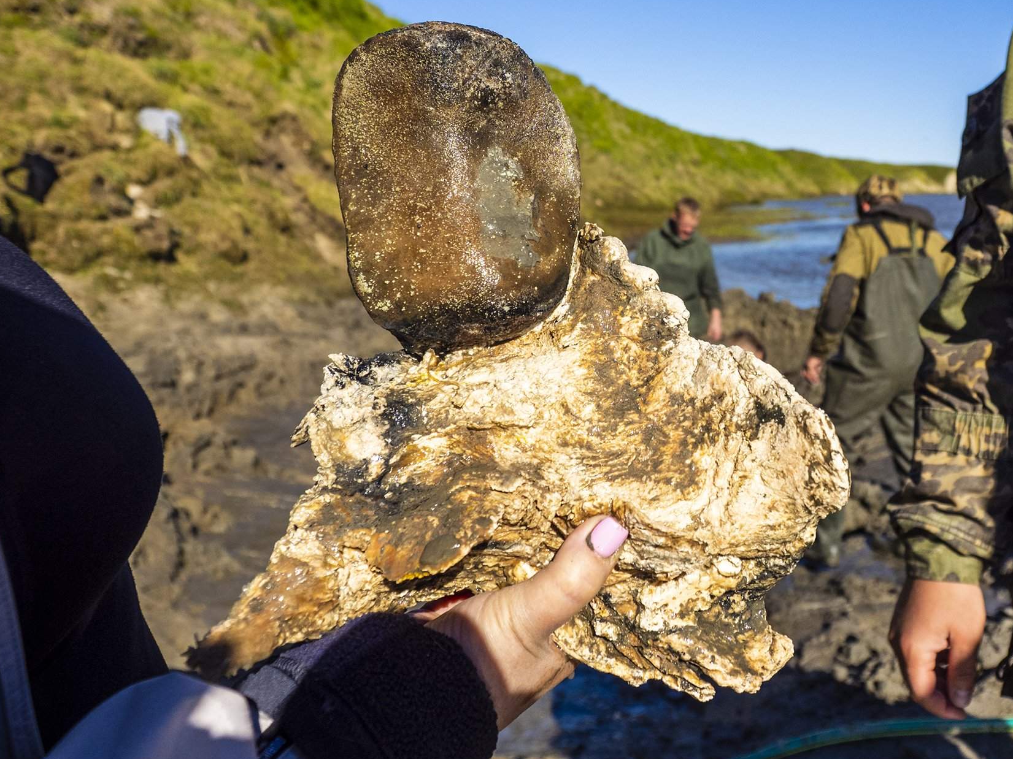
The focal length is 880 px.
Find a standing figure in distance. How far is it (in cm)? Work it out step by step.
Position in the image: (875, 333)
Endpoints: (834, 563), (894, 183)
Size in pixels = √((894 − 834)² + (563 − 183)²) = 385 px
Real size ≈ 168.0 cm
Distance from the camera = focal length × real size ÷ size in pixels = 880 × 168.0 ÷ 385 = 384.0 cm
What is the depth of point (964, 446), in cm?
173.0
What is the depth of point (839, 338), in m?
4.003
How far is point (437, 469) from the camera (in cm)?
138.4
